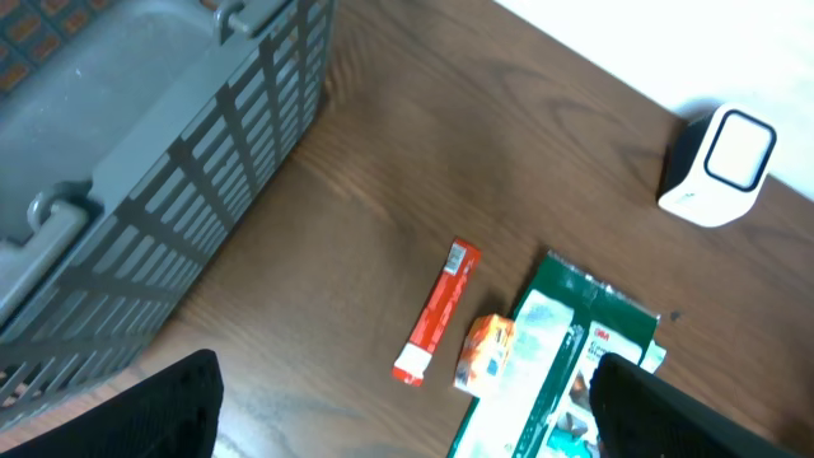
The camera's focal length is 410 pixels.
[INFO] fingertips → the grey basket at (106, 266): 19.1 cm
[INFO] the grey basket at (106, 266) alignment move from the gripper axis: 15.4 cm left, 3.6 cm down
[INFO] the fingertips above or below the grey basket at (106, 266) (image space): below
